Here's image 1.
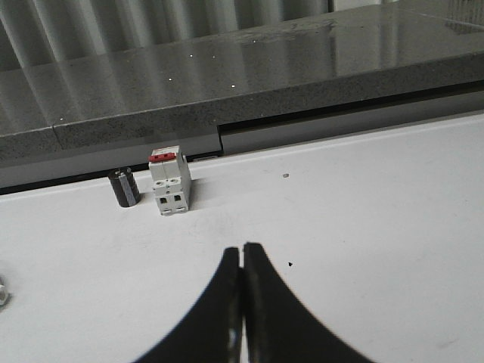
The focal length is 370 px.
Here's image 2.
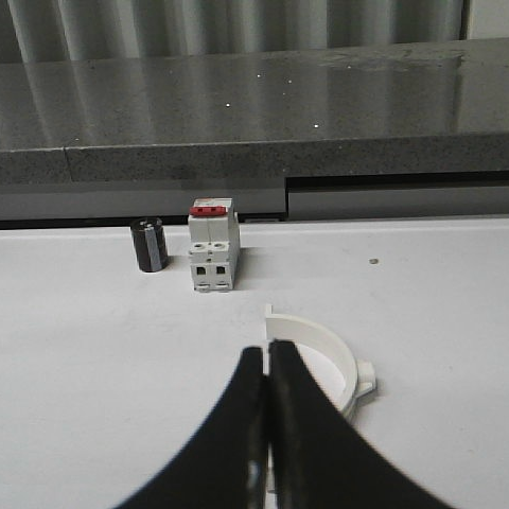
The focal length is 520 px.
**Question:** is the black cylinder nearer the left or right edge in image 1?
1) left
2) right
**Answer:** 1) left

